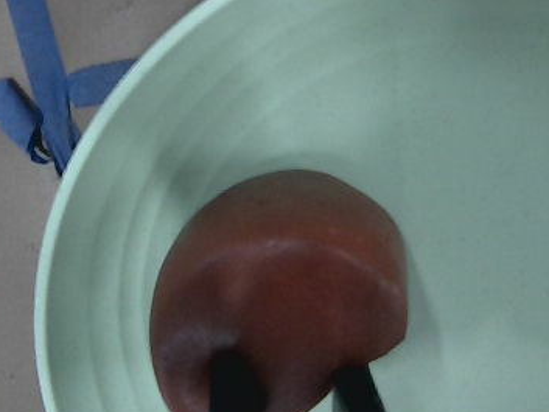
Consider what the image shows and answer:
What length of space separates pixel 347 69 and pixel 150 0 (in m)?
0.05

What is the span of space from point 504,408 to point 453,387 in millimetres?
13

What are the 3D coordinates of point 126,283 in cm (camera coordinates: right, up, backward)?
(-3.6, -1.9, -17.6)

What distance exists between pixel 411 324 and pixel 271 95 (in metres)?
0.07

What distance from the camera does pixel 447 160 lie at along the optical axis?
6.43 inches

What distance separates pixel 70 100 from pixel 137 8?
2.9 centimetres

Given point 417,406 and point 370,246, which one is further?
point 417,406

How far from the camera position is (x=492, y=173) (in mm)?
163

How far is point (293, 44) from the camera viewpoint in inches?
5.99

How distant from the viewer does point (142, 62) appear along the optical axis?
5.51 inches

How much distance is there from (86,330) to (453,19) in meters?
0.11

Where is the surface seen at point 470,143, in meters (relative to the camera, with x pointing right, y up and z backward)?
(0.043, 0.014, -0.162)

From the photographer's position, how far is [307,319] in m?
0.14

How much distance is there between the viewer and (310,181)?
0.521 ft

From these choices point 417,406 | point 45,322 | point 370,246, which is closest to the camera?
point 370,246

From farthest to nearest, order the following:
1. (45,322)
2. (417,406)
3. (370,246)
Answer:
(417,406), (45,322), (370,246)

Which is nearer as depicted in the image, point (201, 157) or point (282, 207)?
point (282, 207)

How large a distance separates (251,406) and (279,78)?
0.07 metres

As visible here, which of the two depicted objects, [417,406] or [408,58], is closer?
[408,58]

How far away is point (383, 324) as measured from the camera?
0.14 m

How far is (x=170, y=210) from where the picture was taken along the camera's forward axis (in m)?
0.17

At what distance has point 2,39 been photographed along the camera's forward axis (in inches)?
6.72

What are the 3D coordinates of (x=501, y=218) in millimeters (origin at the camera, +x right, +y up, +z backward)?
(51, -3, -167)
